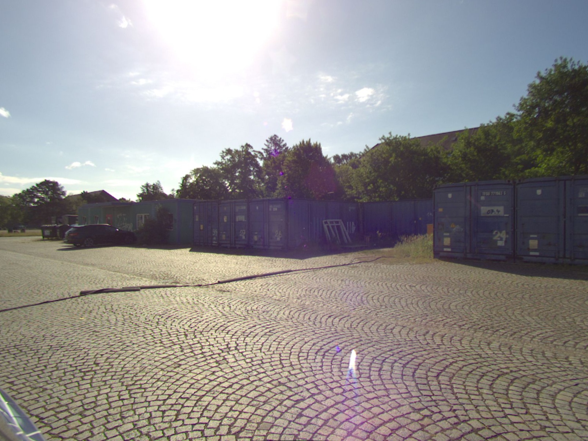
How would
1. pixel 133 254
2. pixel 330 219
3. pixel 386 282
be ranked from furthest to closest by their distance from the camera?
pixel 330 219 → pixel 133 254 → pixel 386 282

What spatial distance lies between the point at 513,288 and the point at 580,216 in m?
4.63

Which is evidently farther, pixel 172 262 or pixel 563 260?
pixel 172 262

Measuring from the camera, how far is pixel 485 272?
32.8 ft

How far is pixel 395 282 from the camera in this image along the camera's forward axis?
8.80 metres

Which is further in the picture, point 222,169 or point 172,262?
point 222,169

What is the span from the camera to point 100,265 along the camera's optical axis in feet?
47.2

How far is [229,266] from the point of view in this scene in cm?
1272

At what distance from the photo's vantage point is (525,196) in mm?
11216

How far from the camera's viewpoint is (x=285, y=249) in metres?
17.6

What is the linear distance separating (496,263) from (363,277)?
16.5ft

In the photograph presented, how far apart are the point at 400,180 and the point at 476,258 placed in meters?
22.0

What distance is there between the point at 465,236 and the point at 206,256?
34.8ft

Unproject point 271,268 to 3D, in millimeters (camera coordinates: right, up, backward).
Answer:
(-744, -1523, -12082)

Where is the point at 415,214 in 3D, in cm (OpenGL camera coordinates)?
(686, 36, -2074)

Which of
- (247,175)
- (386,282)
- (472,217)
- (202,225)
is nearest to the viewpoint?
(386,282)

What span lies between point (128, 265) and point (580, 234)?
15.1 metres

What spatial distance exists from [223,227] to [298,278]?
1151 centimetres

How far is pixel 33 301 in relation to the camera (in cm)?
733

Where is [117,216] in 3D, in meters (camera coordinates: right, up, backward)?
(-14.03, 0.33, -29.18)

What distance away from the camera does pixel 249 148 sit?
193 ft

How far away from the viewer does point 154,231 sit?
1000 inches

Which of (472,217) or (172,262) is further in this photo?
(172,262)
